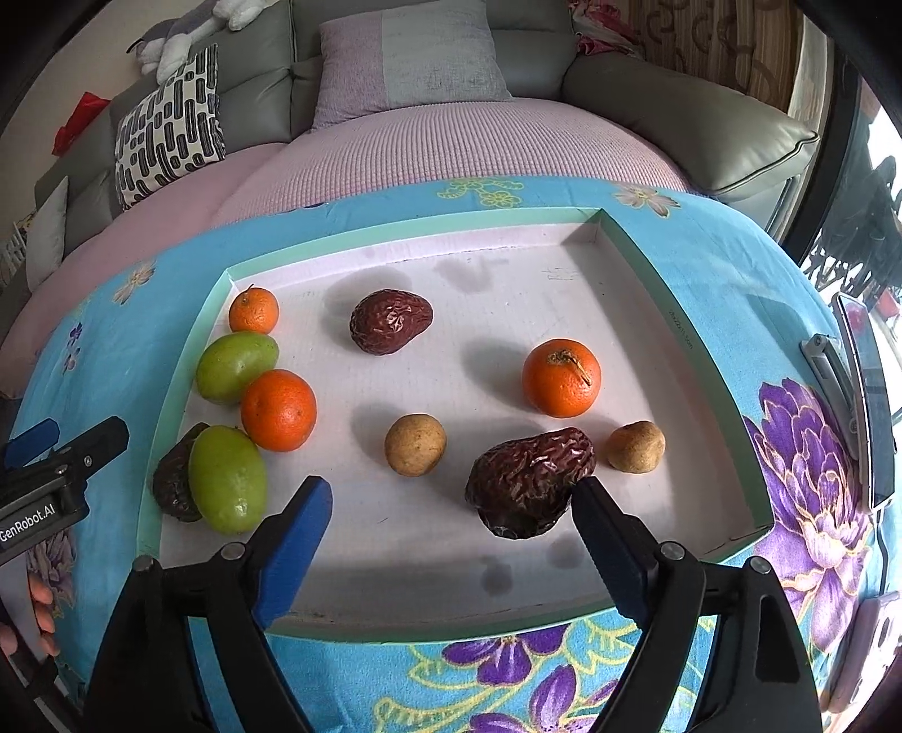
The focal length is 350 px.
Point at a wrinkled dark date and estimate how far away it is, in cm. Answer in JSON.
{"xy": [521, 482], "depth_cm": 11.1}
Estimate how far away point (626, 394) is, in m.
0.155
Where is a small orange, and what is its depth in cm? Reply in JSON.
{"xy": [562, 375], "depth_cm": 13.2}
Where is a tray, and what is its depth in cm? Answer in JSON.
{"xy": [409, 563], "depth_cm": 12.4}
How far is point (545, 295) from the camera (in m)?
0.196
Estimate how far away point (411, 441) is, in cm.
12.8
